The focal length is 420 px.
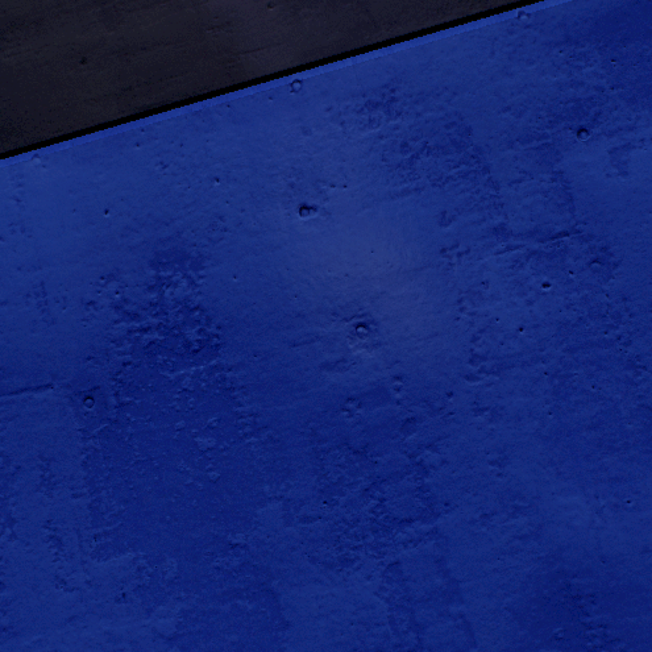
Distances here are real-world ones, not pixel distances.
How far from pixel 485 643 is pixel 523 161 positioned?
1.71 metres

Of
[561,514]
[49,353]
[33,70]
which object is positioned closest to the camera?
[561,514]

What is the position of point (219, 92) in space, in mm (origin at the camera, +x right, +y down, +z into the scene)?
(-396, -882, 1702)

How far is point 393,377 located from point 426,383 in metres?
0.12

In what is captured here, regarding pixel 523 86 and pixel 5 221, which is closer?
pixel 523 86

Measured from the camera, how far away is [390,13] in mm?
1632

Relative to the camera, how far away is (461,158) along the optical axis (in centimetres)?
154

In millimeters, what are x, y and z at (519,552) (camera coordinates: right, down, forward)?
(675, 788, 1367)

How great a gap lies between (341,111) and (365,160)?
0.68 ft

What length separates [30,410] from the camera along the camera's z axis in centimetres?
167

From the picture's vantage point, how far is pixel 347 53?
1.64m

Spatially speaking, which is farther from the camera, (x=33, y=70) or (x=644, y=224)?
(x=33, y=70)

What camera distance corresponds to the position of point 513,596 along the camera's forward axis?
1.36m

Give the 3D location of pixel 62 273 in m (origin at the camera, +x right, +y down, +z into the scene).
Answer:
(-0.99, -0.19, 1.70)

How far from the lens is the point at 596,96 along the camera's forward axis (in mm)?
1494

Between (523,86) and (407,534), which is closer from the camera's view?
(407,534)

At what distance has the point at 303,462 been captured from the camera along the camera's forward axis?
150 cm

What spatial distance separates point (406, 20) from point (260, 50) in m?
0.56

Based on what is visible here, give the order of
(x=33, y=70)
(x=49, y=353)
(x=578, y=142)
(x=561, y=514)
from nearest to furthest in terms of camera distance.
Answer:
1. (x=561, y=514)
2. (x=578, y=142)
3. (x=49, y=353)
4. (x=33, y=70)

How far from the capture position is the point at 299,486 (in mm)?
1497

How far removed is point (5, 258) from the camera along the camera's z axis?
5.72 feet

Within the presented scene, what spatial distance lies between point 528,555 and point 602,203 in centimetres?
127

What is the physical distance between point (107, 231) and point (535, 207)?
5.22 ft
